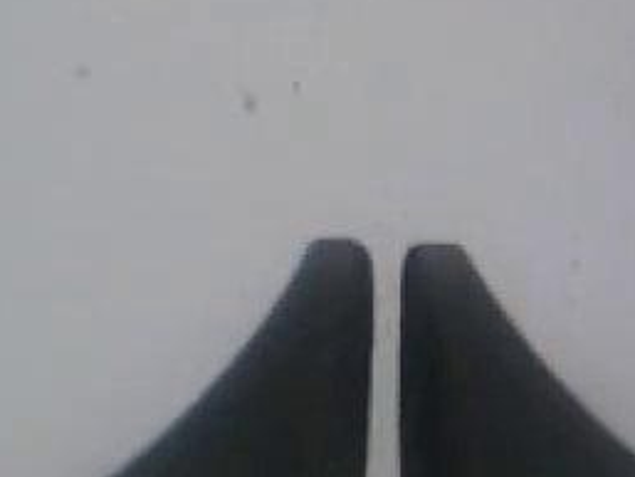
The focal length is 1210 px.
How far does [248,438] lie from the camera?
0.267 ft

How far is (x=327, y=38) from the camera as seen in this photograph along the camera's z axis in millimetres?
326

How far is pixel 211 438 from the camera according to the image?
0.267 feet

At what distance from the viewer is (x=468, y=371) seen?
9.1cm
